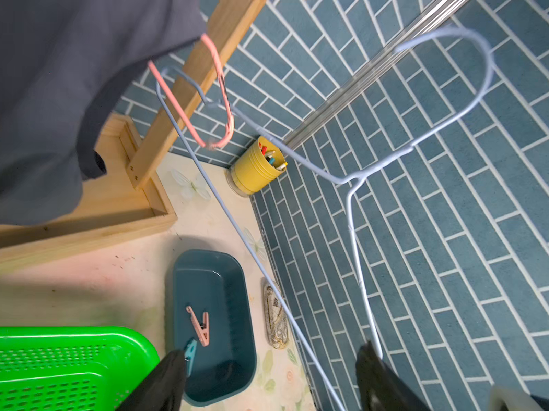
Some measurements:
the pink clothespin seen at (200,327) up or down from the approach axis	Down.
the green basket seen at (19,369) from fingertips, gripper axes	0.290 metres left, 0.176 metres down, 0.103 metres forward.
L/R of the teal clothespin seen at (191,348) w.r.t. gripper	Left.
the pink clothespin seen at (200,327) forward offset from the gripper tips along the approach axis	0.250 metres.
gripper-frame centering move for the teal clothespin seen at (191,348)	0.144 metres left, 0.303 metres down.
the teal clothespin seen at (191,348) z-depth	0.427 metres.
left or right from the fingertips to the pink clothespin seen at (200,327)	Left.
